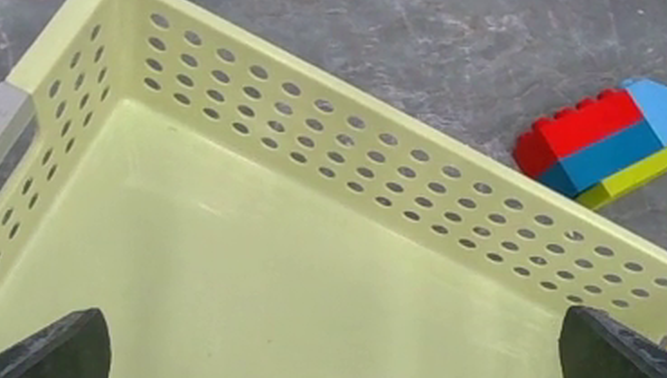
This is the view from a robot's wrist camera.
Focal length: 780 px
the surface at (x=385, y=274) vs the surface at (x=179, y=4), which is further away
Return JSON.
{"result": "surface at (x=385, y=274)"}
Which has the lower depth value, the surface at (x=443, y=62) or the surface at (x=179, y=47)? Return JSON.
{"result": "surface at (x=179, y=47)"}
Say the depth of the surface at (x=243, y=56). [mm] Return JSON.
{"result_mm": 319}
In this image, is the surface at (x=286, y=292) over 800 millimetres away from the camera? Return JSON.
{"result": false}
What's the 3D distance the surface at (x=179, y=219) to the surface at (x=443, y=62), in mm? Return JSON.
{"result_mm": 172}
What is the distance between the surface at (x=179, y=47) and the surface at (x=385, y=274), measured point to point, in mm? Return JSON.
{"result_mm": 140}
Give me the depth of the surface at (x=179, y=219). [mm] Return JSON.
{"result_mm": 358}
